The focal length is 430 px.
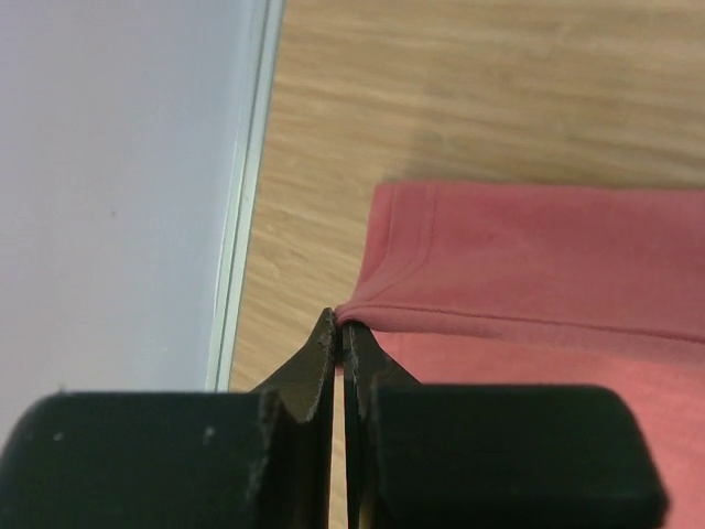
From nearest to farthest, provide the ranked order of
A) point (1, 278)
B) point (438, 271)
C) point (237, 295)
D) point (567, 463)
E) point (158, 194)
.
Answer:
point (567, 463) < point (438, 271) < point (1, 278) < point (158, 194) < point (237, 295)

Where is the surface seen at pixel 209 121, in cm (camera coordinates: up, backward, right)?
(10.5, -31.0, -10.3)

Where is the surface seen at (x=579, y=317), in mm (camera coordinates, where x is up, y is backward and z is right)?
(-22, -188, 99)

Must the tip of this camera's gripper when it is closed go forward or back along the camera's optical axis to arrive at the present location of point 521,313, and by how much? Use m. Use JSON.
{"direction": "forward", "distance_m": 0.046}

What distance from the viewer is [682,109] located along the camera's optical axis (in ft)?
0.557

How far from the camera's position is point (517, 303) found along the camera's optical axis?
0.195 m

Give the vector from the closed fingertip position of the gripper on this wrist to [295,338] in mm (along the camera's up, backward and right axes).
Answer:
(-29, -135, -35)

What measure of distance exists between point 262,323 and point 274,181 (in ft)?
0.316

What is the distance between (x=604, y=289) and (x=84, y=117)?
11.06 inches

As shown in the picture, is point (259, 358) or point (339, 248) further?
point (259, 358)

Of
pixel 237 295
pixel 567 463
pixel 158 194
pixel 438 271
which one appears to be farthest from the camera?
pixel 237 295

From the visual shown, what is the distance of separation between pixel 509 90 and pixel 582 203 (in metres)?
0.062

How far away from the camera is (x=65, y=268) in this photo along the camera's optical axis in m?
0.259

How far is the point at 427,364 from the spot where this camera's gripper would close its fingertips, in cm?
10.7

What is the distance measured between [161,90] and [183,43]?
0.034 m

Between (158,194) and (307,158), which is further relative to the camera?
(158,194)

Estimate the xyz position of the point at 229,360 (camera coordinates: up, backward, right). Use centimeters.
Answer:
(-7.4, -34.0, -9.7)

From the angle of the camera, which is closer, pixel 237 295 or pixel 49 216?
pixel 49 216

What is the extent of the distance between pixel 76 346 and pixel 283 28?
0.790 feet

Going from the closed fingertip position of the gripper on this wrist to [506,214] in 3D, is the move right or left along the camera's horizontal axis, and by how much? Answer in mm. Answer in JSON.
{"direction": "right", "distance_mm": 74}

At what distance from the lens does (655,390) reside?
0.188m

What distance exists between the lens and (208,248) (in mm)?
346

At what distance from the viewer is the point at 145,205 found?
291 millimetres

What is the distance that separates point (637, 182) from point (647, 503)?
0.618ft

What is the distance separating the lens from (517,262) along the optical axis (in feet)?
0.649

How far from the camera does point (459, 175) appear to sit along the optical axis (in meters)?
0.216

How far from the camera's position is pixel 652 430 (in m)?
0.193
